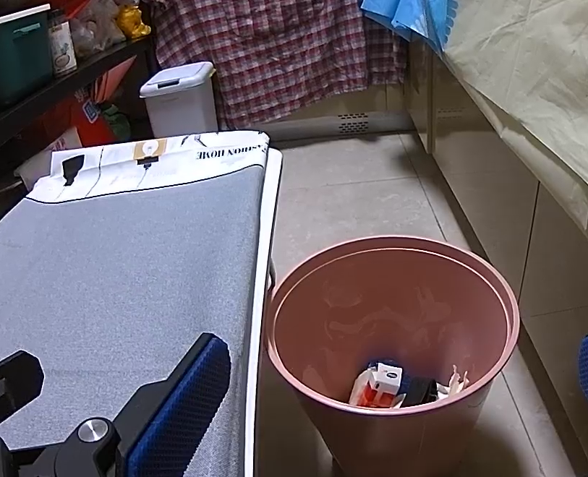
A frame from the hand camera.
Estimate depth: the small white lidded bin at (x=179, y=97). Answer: 119.1 centimetres.
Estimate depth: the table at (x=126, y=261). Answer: 49.5 centimetres.
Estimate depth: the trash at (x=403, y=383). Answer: 53.6 centimetres.
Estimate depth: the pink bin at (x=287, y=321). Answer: 47.8 centimetres.
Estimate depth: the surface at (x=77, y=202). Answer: 65.2 centimetres.
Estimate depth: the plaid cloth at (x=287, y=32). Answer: 128.6 centimetres.
